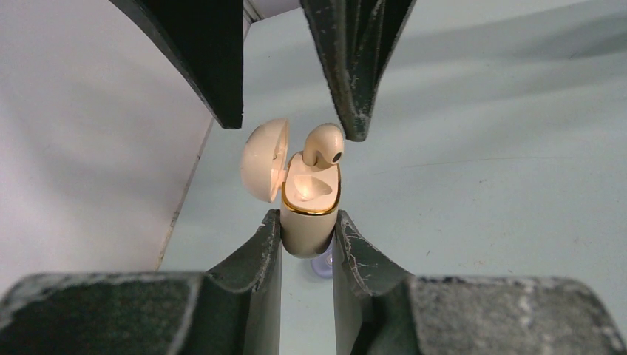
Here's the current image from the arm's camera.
Q: Along the viewing direction, how far away is the surface at [126, 233] (inches)? Reply in plain English.
A: I'd estimate 21.7 inches.
Q: Distance of the surface at [438, 231] from the lens (inches)? Reply in plain English.
A: Somewhere near 15.0 inches.
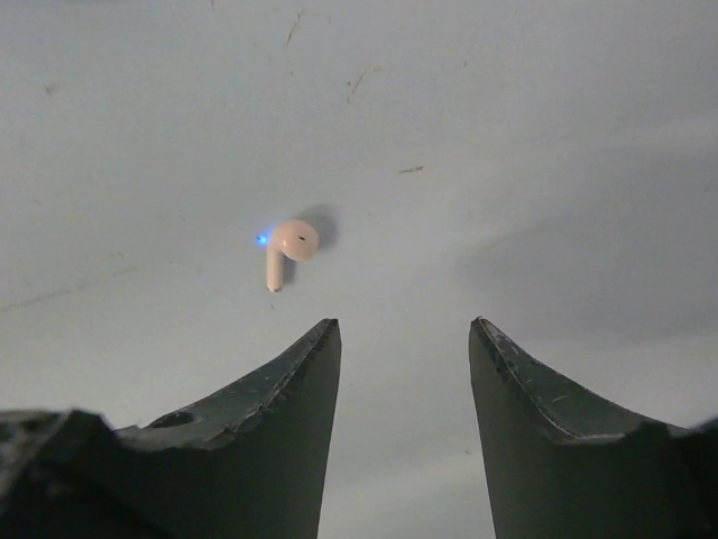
Q: Along the viewing direction, how far away is the surface at [470, 462] (inches)? Reply in plain English.
A: I'd estimate 10.0 inches.
Q: Distance of the surface at [414, 45] from the lens (inches)? Reply in plain English.
A: Somewhere near 7.1 inches.
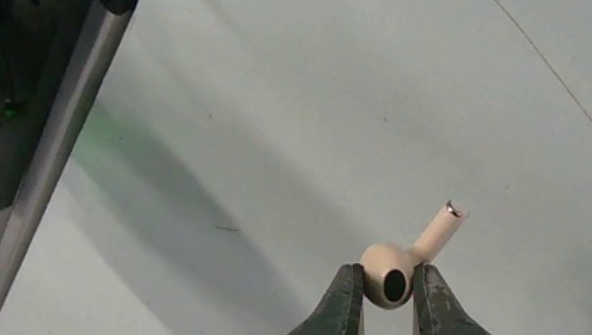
Q: Along the viewing direction, how far away is the surface at [26, 116] (inches)? Reply in plain English.
A: I'd estimate 11.7 inches.
Q: Distance of the surface at [509, 223] from the lens (inches)? Reply in plain English.
A: Somewhere near 7.0 inches.
